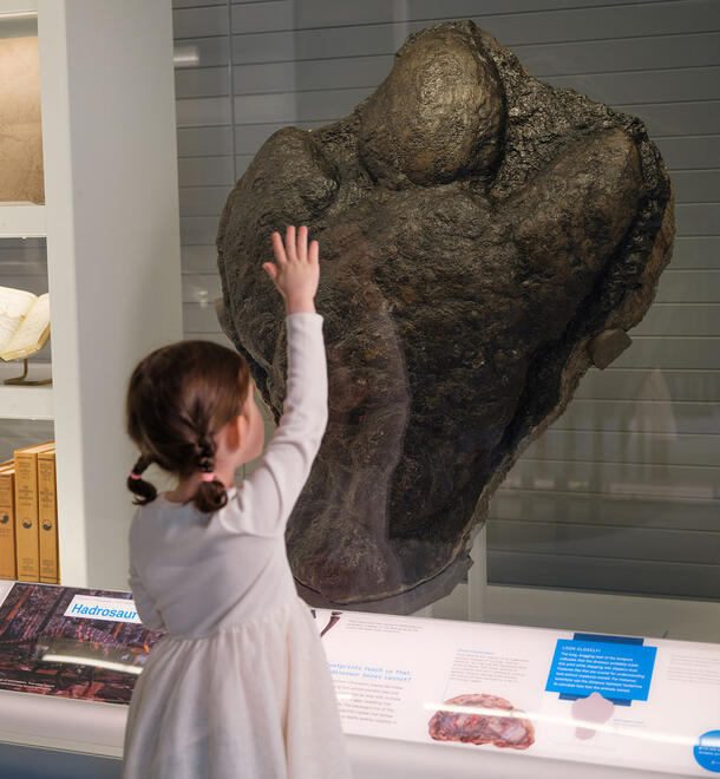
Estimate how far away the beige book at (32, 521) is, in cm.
214.8
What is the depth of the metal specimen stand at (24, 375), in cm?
212.5
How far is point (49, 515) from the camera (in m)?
2.125
